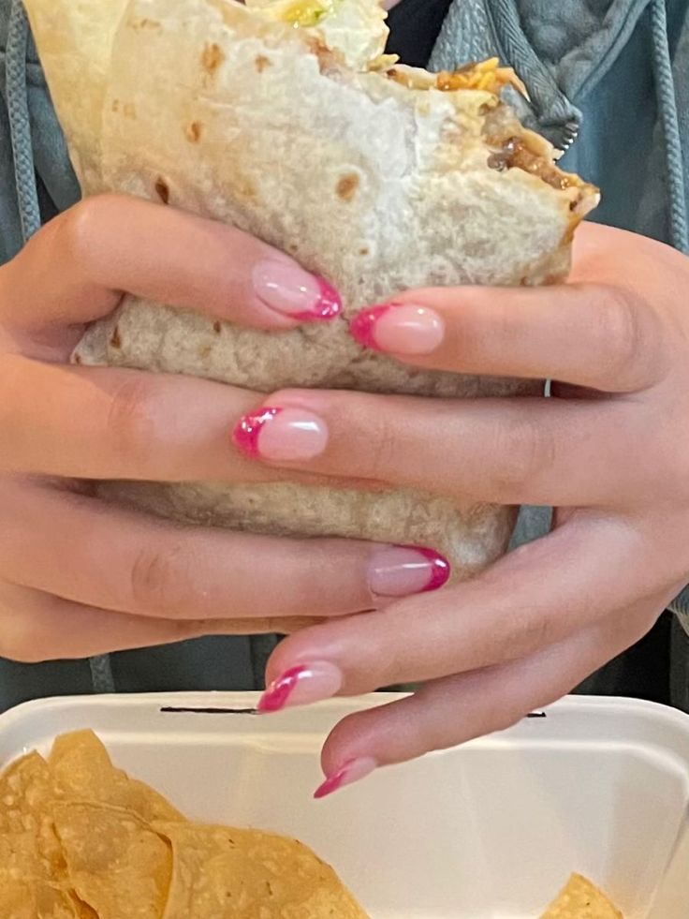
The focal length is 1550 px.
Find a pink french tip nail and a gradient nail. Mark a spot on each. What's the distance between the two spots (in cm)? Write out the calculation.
Pink french tip nail: at (399, 329), depth ≈ 25.9 cm
Gradient nail: at (281, 435), depth ≈ 26.7 cm
Difference across the image ≈ 2.7 cm
Depth difference = 26.7 − 25.9 = 0.8 cm
Straight-line distance = √(difference across the image² + depth difference²) = √(2.7² + 0.8²) = 2.8 cm
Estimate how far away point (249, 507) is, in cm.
30.7
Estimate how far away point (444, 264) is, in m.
0.268
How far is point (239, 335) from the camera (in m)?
0.279
